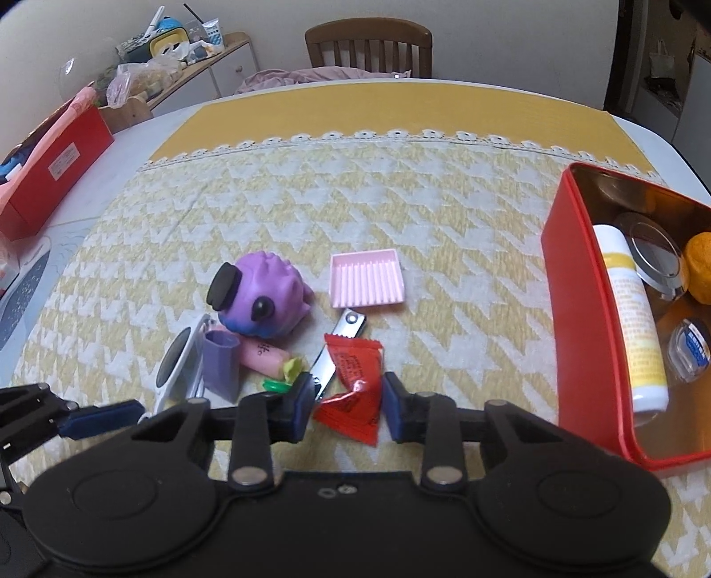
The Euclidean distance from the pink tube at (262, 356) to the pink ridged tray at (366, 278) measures 8.0 cm.
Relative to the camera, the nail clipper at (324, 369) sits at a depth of 17.5 cm.
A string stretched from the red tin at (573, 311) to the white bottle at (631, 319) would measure 3.6 cm.
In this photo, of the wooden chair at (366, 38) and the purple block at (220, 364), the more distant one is the wooden chair.
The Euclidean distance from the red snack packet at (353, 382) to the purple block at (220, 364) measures 7.3 cm.
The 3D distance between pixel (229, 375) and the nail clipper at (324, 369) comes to 5.2 cm.
